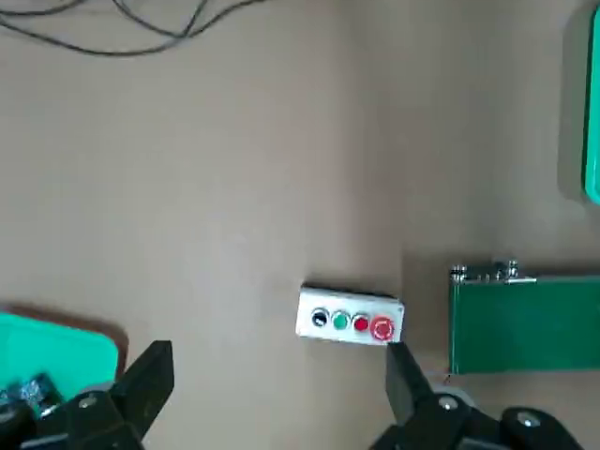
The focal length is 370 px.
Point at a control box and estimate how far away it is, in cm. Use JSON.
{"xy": [340, 316], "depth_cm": 58.2}
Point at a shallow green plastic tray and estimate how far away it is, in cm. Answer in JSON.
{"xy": [80, 358], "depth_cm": 66.1}
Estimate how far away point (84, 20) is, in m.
0.62
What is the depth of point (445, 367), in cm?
66.5
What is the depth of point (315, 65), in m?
0.62
